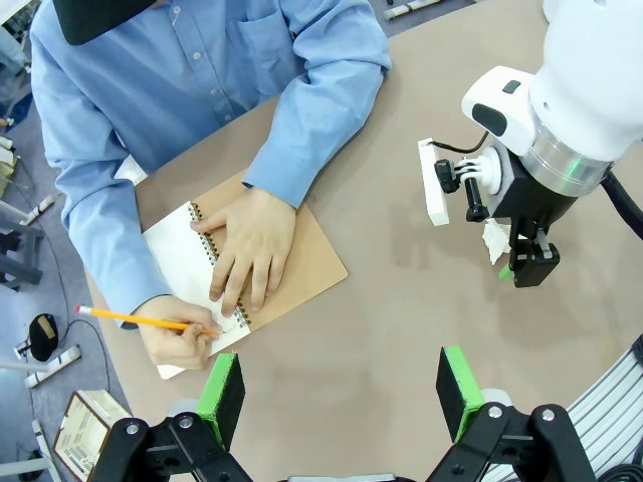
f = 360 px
range to the yellow pencil (centimetres) = 38
larger camera distance the surface at <485, 111> or the surface at <6, 265> = surface at <6, 265>
